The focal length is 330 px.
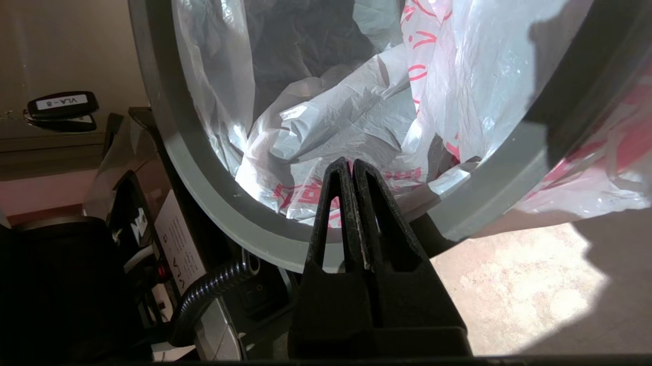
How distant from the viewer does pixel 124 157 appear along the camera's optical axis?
43.3 cm

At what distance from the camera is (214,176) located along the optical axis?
0.213m

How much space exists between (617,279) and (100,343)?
476 mm

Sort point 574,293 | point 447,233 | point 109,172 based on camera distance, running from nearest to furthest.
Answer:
point 447,233 < point 574,293 < point 109,172

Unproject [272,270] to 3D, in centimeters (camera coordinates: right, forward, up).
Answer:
(-5.7, 34.4, -9.0)

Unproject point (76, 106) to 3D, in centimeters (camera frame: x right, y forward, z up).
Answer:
(-27.0, 35.1, 8.5)

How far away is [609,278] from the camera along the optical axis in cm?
27.8

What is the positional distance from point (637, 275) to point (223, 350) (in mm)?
371

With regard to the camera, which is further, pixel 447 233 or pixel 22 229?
pixel 22 229

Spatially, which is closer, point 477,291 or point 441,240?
point 441,240

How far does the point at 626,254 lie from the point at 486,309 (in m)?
0.146

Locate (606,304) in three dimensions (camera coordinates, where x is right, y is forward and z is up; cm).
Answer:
(24.5, 28.3, -10.4)

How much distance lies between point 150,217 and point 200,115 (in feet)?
0.710

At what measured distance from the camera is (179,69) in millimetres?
230

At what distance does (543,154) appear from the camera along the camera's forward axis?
0.095 metres

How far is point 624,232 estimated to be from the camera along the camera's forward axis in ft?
0.867

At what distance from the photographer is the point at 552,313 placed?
31.7 centimetres

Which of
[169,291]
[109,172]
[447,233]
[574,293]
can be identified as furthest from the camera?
[109,172]

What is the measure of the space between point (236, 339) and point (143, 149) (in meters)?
0.228

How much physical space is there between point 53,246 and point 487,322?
0.465 m

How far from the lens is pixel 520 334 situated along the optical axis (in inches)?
13.55

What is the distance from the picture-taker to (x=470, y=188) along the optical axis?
0.376 feet
